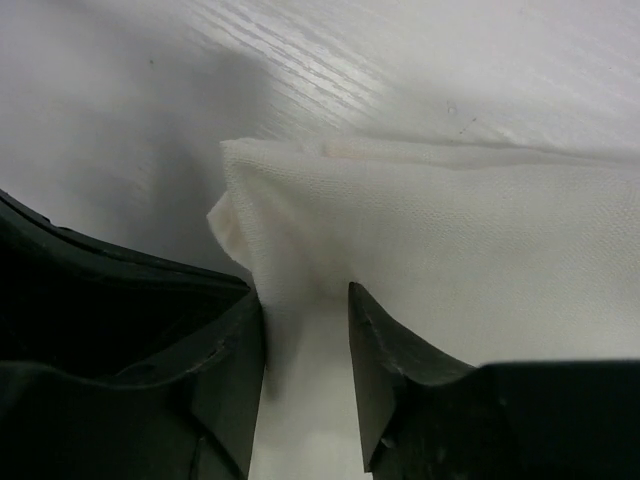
Input: Pick the nearer of the spot at (x=566, y=260) and the spot at (x=58, y=57).
A: the spot at (x=566, y=260)
B: the spot at (x=58, y=57)
Output: A
Input: For this image, is the camera closer to the spot at (x=609, y=350) or not, when compared with the spot at (x=221, y=386)?
A: Yes
B: No
Output: B
Input: What's the z-distance of the spot at (x=554, y=41) from the camera?
A: 85.2 cm
B: 25.1 cm
C: 13.6 cm
D: 46.3 cm
Output: C
Input: Checking: how far is the spot at (x=218, y=19) from my camera right now?
A: 15.2 cm
B: 8.7 cm
C: 5.0 cm
D: 26.4 cm
Output: A
